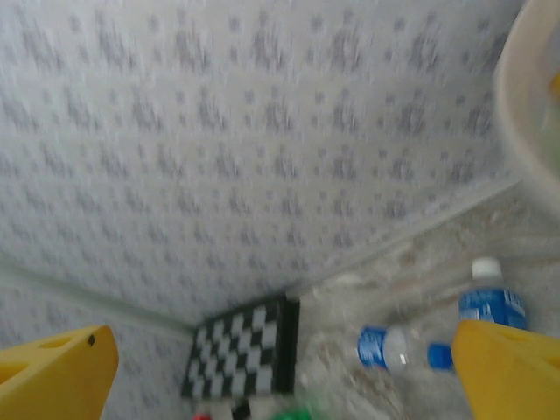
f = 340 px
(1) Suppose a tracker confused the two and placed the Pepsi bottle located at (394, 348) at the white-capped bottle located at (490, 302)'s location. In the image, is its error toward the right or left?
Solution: right
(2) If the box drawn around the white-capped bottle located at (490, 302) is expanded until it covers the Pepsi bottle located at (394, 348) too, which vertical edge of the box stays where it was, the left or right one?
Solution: right
